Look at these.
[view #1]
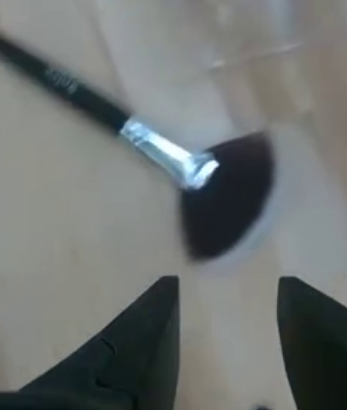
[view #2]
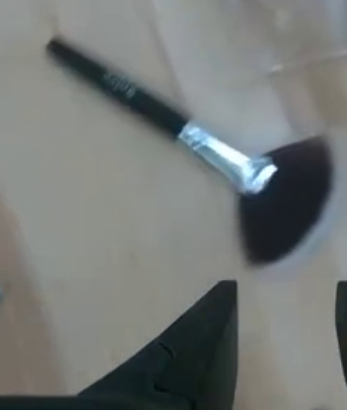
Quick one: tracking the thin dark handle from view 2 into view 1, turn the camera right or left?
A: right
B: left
B
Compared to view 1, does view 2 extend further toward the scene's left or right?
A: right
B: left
B
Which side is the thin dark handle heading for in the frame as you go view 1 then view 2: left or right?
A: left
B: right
B
